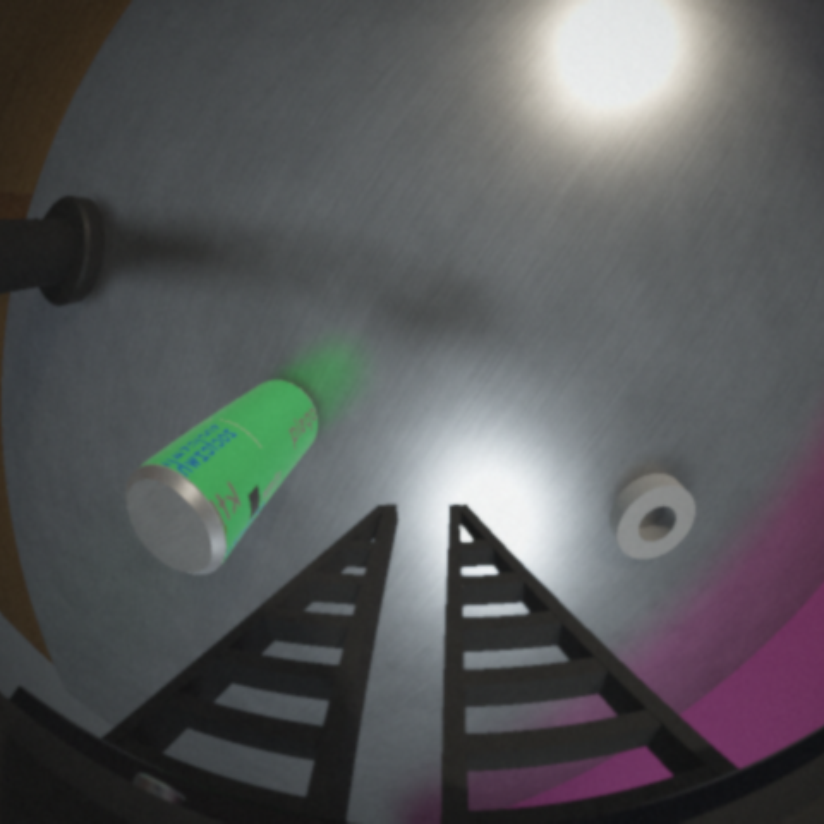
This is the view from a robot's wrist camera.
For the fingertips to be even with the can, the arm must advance 0.04 m.
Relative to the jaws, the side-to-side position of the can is 0.09 m left.
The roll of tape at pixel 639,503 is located 0.21 m from the end effector's fingertips.
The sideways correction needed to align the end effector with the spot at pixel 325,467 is 0.08 m left.
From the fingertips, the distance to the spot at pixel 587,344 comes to 0.18 m.
